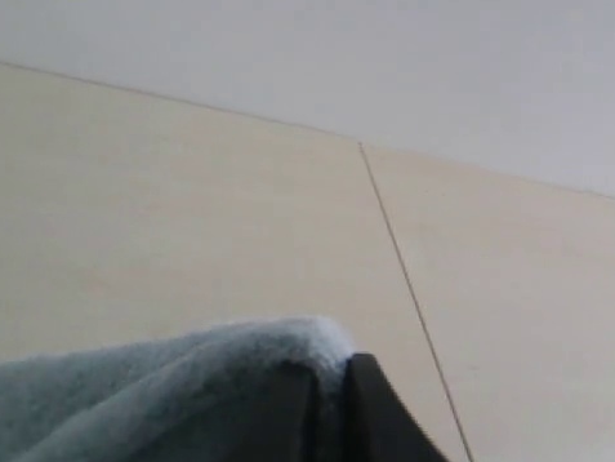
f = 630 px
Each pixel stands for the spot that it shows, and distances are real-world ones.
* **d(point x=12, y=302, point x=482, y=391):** 37.8 cm
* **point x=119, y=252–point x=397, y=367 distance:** 24.5 cm
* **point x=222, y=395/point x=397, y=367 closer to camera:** Point x=222, y=395
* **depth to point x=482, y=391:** 54.7 cm
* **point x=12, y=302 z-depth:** 44.5 cm
